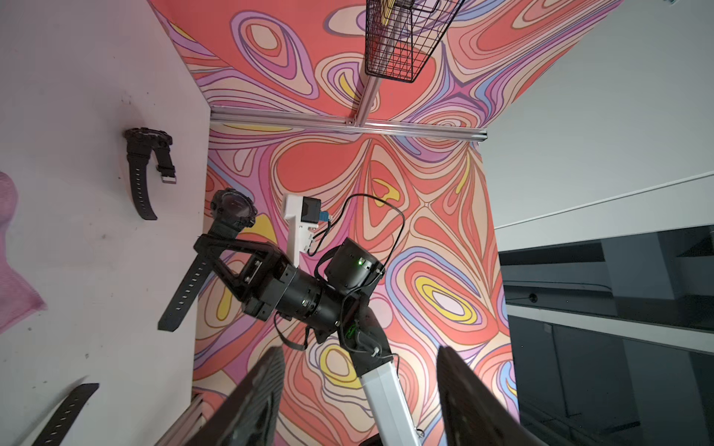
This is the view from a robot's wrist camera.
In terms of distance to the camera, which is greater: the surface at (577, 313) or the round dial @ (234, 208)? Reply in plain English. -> Comparing the surface at (577, 313) with the round dial @ (234, 208), the object at greater depth is the surface at (577, 313).
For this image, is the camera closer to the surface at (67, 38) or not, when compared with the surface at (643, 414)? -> yes
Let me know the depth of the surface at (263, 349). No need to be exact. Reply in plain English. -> The depth at the surface at (263, 349) is 0.67 m.
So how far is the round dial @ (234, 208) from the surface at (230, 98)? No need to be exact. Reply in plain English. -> The surface at (230, 98) lies at a distance from the round dial @ (234, 208) of about 0.57 m.
